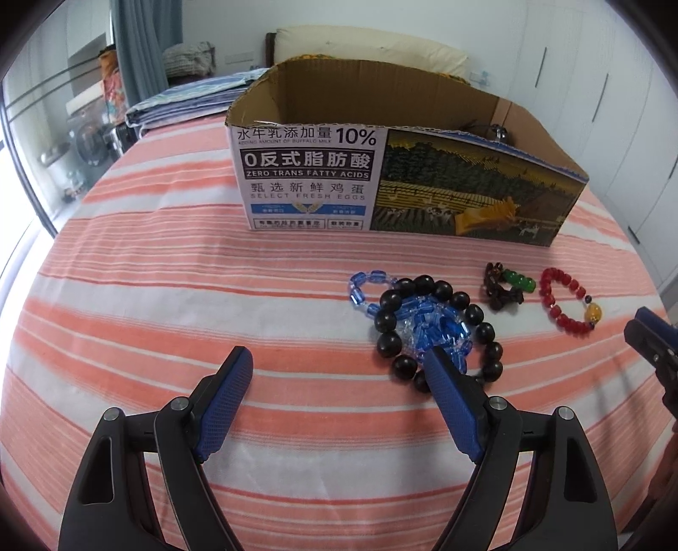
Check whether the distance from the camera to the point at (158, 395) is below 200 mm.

Yes.

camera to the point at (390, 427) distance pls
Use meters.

0.11 m.

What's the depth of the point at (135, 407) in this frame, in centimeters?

10 cm.

